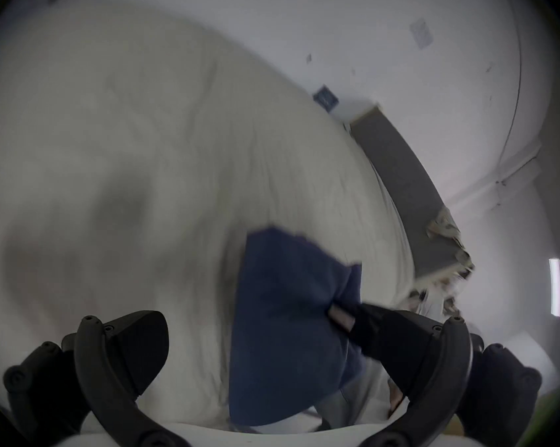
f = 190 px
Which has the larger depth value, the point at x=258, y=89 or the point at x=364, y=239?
point at x=364, y=239
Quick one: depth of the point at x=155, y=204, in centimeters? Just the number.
12.3
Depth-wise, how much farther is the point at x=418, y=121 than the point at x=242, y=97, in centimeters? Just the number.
98.6
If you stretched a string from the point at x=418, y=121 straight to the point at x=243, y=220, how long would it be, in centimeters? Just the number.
194.9
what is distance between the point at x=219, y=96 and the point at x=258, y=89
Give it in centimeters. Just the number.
16.2
